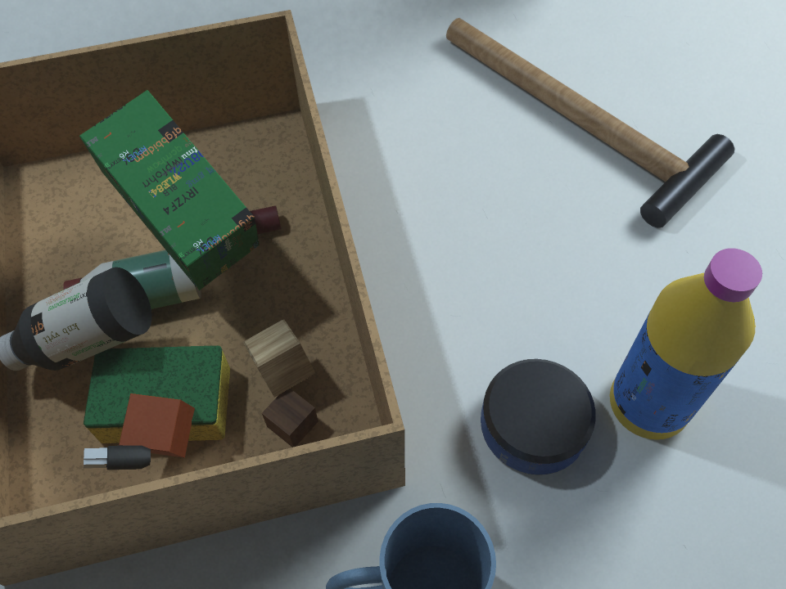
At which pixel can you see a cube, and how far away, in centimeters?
[279,357], 62.0 centimeters

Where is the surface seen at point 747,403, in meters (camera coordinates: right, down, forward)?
(0.283, 0.087, 0.664)

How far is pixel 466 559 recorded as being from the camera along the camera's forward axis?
59.8 centimetres

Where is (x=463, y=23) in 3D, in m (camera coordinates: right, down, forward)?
(0.072, -0.277, 0.849)

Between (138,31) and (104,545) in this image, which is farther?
(138,31)

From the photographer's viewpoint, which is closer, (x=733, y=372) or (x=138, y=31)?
(x=733, y=372)

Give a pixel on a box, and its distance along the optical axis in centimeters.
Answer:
(173, 189), 61.7 centimeters

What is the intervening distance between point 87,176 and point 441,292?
355 millimetres

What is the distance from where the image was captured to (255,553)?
61.1 cm

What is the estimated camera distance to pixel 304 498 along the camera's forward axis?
60.1 centimetres

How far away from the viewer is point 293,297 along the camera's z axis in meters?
0.716

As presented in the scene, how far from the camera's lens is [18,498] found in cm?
63.2

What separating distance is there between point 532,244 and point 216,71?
1.072ft

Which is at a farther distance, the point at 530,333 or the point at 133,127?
the point at 530,333

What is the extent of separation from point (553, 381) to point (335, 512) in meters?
0.193

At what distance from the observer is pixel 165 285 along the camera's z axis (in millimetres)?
680

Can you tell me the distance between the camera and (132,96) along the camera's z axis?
29.82 inches

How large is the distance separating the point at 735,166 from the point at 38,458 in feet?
2.174

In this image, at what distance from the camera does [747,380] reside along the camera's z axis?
26.54 inches
